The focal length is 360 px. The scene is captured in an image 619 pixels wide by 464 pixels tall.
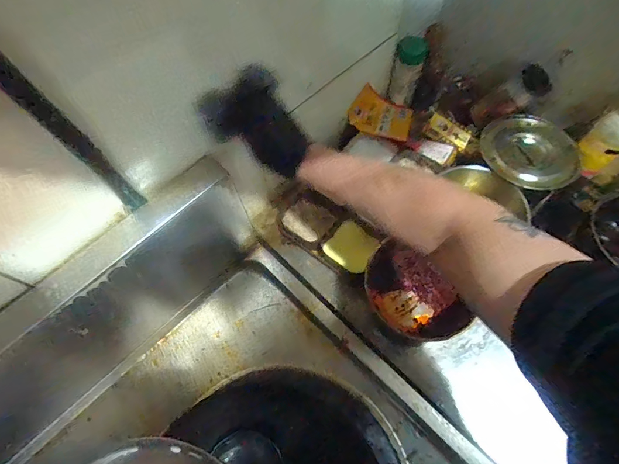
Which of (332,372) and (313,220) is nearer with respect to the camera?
(332,372)

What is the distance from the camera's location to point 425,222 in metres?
0.39

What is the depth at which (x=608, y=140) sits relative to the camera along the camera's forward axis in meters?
0.70

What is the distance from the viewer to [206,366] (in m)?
0.70

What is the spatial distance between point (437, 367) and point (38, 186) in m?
0.67

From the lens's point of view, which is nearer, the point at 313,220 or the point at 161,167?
the point at 161,167

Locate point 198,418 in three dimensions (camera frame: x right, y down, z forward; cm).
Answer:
(-17.1, 28.8, 55.7)

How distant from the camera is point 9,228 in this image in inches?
16.82

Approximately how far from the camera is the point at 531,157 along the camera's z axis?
72.8 cm

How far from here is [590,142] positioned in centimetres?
71.8

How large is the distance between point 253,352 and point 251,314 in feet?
0.25

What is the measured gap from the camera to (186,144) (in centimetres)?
54.4

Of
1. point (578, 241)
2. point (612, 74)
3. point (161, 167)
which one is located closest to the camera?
point (161, 167)

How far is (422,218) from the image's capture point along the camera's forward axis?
1.283 feet

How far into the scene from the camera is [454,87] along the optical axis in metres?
0.85

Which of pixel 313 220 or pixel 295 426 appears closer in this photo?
pixel 295 426

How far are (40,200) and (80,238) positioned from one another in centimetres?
7.8

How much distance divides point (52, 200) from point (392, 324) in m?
0.57

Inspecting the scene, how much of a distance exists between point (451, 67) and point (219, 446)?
89.2cm

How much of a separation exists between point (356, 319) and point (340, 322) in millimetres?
31

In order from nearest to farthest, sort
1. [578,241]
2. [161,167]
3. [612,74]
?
[161,167]
[612,74]
[578,241]

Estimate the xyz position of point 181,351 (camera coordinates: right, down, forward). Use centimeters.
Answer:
(-25.0, 23.4, 70.7)

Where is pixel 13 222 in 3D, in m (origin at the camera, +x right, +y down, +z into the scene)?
(-0.351, -0.011, 0.428)
